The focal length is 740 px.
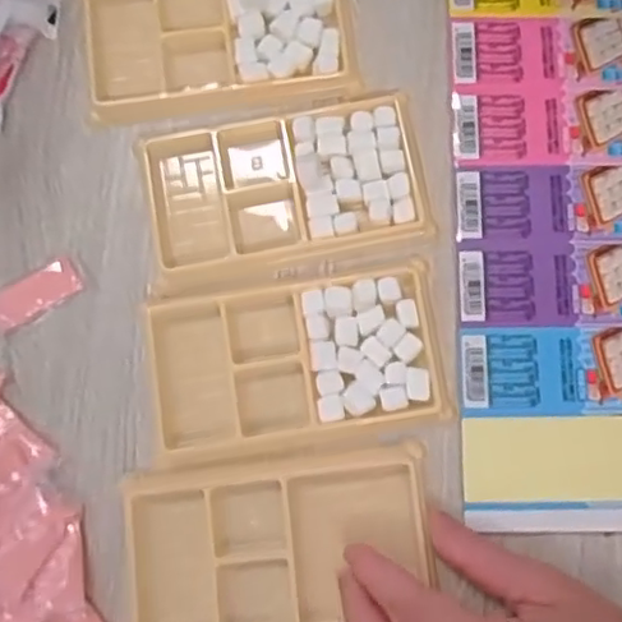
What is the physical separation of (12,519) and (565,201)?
291mm

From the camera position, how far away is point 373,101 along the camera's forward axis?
0.360 meters

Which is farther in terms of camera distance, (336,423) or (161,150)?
(161,150)

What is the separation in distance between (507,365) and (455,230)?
2.72 inches

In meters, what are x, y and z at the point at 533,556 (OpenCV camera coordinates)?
(0.098, 0.108, 0.324)

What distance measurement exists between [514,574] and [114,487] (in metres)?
0.180

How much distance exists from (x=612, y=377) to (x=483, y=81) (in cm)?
15.8

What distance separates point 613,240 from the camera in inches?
13.57

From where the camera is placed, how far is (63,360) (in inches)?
14.36

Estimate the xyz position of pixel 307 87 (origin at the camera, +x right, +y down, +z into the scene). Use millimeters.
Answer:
(-2, -111, 368)

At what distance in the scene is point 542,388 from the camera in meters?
0.334

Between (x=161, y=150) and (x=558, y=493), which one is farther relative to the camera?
(x=161, y=150)

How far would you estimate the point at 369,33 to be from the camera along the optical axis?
37.7cm

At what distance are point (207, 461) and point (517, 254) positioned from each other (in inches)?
6.79

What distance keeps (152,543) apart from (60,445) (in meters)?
0.062

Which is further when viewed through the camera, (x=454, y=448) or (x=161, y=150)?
(x=161, y=150)

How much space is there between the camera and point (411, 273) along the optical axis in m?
0.346

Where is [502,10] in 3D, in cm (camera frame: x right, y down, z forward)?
(9.8, -15.4, 37.0)

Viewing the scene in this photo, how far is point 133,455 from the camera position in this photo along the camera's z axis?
0.354m

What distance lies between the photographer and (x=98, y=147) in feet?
1.254

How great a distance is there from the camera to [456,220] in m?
0.353
